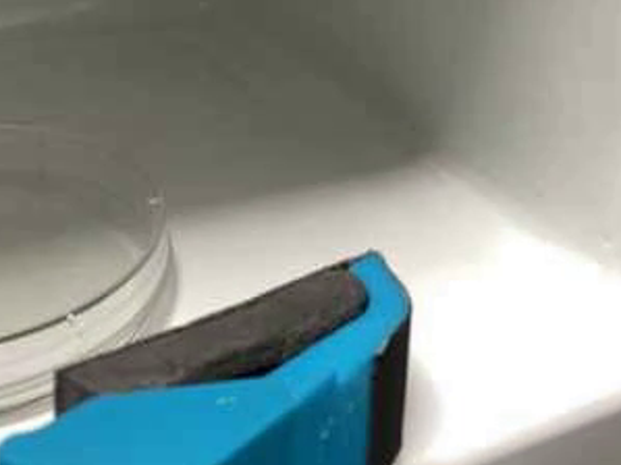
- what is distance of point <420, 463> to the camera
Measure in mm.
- 186mm
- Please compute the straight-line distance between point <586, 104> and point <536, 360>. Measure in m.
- 0.064m
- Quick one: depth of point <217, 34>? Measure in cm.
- 39.2cm
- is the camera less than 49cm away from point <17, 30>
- yes
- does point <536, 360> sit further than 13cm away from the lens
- yes
